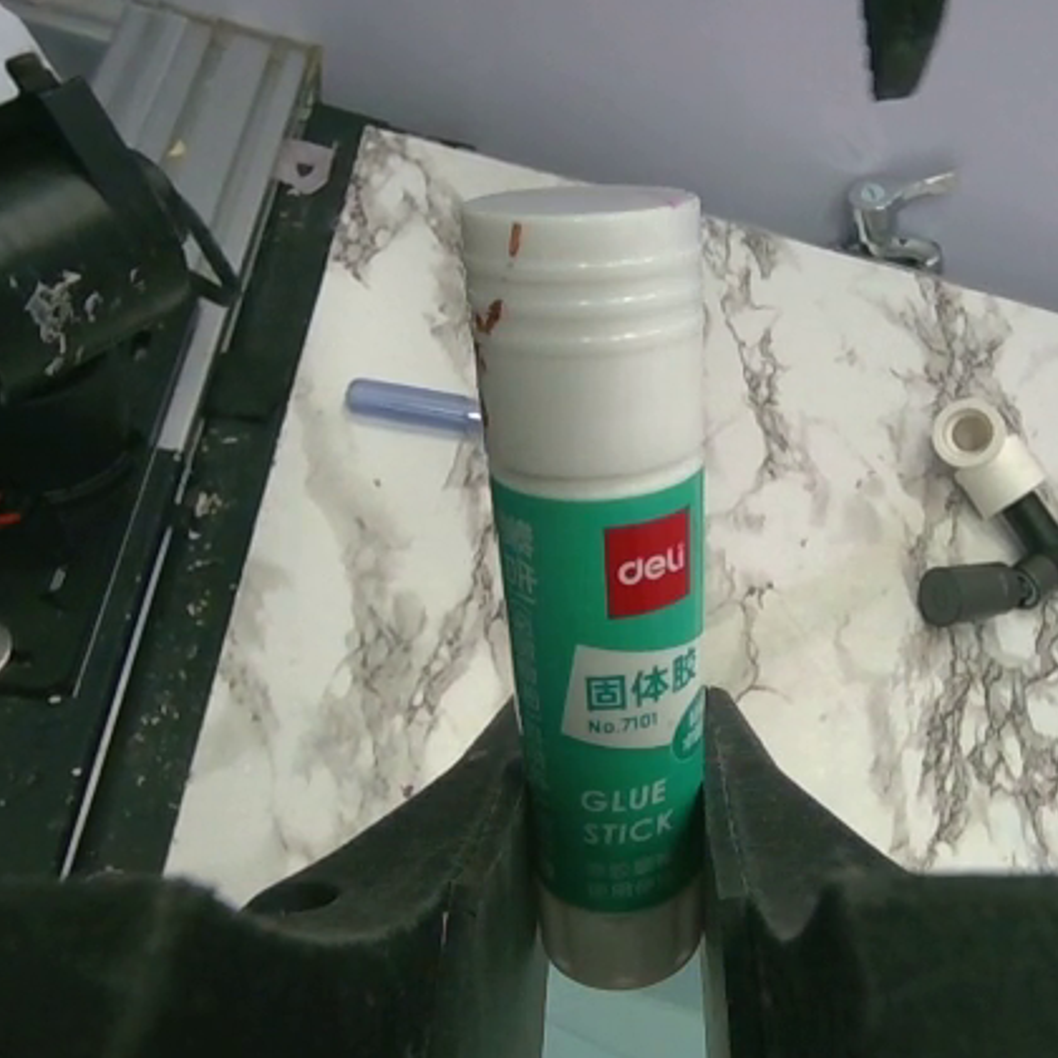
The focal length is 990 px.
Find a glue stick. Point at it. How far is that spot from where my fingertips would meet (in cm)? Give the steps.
Where the fingertips would meet: at (633, 711), depth: about 14.9 cm
Glue stick: at (583, 273), depth: about 7.4 cm
Ahead = object depth - fingertip depth = 7.4 - 14.9 = -7.5 cm
Right of the fingertips: about -0.1 cm
Down from the fingertips: about -4.3 cm
Total distance = sqrt(ahead^2 + right^2 + down^2) = sqrt((-7.5)^2 + (-0.1)^2 + (-4.3)^2) = 8.6 cm
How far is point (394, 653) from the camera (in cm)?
38.0
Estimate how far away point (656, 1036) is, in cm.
33.9
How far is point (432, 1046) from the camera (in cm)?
6.8
